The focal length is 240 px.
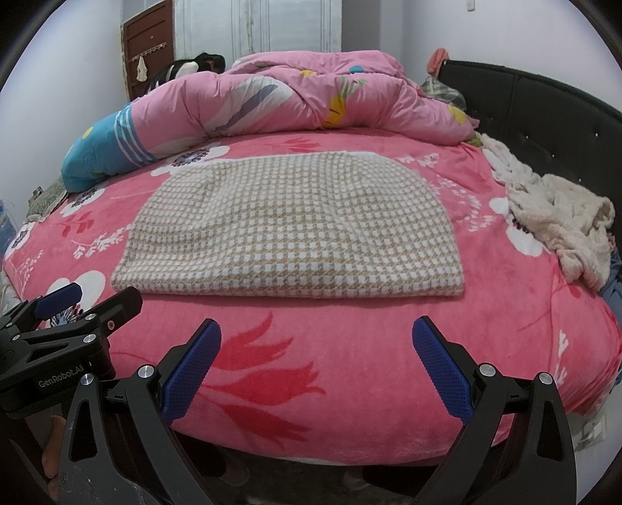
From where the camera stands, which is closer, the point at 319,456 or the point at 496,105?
the point at 319,456

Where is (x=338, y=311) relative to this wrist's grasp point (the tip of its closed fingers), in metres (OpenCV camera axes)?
(0.021, 0.020, 0.106)

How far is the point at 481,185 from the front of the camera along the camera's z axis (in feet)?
1.509

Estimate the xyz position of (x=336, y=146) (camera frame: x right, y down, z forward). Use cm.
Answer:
(5.2, -29.6, 60.1)

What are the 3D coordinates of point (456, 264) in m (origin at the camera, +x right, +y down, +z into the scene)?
(0.165, 0.011, 0.248)

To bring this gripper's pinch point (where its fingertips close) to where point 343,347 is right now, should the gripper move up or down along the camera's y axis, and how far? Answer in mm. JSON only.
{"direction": "down", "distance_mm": 48}

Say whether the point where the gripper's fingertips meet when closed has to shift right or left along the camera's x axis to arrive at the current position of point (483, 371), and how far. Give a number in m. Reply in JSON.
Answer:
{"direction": "right", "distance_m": 0.053}

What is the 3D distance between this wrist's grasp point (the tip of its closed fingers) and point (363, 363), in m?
0.098

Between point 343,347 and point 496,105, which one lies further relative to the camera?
point 496,105

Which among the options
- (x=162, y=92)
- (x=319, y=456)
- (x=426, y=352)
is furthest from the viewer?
(x=162, y=92)

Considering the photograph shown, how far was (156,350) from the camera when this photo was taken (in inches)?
7.72

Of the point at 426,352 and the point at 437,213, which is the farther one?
the point at 437,213

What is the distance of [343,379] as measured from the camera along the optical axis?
0.187m

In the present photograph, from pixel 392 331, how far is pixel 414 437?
0.107 meters

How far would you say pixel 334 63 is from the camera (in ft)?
2.275

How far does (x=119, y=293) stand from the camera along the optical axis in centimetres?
10.6

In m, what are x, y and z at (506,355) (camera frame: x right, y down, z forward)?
(0.202, 0.106, 0.177)

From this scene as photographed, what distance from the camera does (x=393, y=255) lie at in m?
0.264

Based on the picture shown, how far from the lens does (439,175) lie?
1.588 feet

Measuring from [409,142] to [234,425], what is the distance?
79.9 cm

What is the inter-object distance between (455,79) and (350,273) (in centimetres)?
144.7

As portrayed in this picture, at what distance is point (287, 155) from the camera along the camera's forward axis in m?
0.381

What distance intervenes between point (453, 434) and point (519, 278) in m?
0.243

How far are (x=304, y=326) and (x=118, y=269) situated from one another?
0.869 feet

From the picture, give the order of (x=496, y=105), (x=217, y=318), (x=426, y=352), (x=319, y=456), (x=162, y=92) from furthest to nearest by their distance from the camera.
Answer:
(x=496, y=105) → (x=162, y=92) → (x=217, y=318) → (x=319, y=456) → (x=426, y=352)

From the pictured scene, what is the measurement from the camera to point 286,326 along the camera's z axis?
22.5 centimetres

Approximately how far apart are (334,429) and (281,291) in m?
0.143
